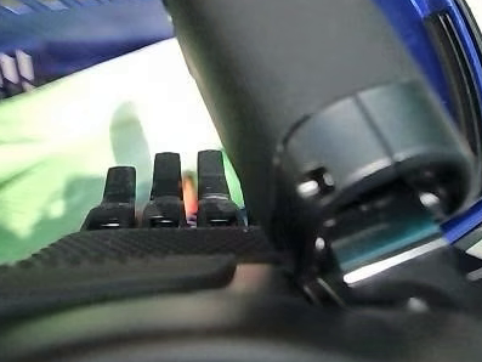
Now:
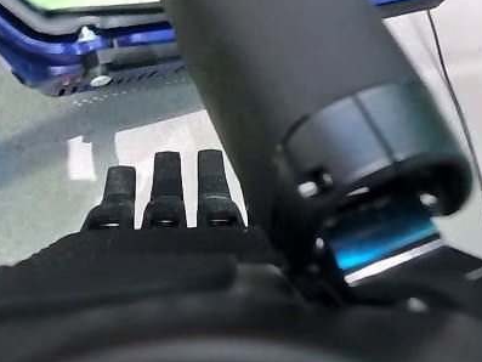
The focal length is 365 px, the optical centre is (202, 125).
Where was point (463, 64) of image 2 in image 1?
out of view
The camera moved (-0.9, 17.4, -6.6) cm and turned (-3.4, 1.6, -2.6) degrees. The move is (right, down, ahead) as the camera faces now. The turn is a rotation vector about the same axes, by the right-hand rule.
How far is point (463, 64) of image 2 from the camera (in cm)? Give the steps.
Same point in image 1: out of view, so can't triangulate
Estimated depth ≈ 85.4 cm
